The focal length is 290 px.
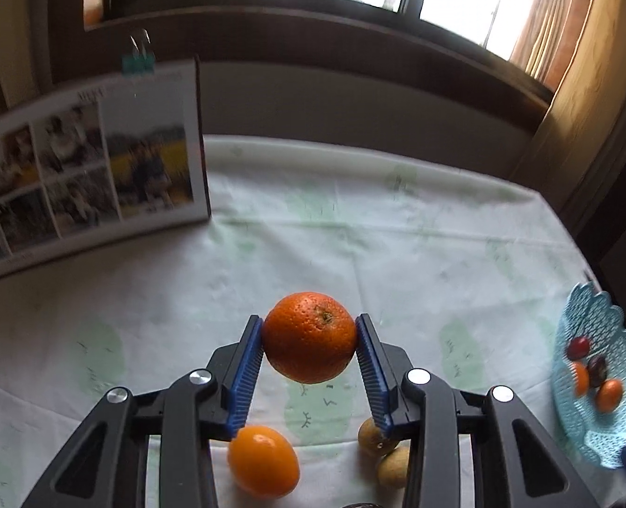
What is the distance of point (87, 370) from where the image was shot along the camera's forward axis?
0.14 metres

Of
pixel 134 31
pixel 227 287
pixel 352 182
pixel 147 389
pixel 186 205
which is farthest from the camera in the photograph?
pixel 134 31

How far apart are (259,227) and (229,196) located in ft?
0.16

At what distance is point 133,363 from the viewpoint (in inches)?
6.07

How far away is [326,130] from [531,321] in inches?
20.72

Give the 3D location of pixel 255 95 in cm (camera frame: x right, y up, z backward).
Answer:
(-11.5, 31.8, -50.8)

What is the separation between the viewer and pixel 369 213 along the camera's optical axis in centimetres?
29.0

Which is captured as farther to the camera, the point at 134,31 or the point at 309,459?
the point at 134,31

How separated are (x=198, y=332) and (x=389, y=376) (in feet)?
0.47

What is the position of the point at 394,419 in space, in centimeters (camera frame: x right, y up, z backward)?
(2.1, -4.3, -6.4)

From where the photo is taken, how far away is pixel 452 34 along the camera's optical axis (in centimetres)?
50.2

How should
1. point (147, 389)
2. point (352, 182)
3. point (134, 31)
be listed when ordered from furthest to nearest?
point (134, 31) > point (352, 182) > point (147, 389)

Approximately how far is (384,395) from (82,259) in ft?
0.83

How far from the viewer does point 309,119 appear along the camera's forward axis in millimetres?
559

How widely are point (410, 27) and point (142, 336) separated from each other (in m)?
0.76

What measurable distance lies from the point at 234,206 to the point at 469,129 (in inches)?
25.23

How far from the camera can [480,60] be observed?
547mm

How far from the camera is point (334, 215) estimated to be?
276mm

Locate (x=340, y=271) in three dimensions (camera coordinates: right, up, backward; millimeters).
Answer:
(22, -14, -235)

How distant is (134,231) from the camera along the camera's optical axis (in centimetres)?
21.5

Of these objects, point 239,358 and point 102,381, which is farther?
point 102,381

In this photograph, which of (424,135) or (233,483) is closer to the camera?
(233,483)

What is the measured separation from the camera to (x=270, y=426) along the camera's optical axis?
0.15 meters
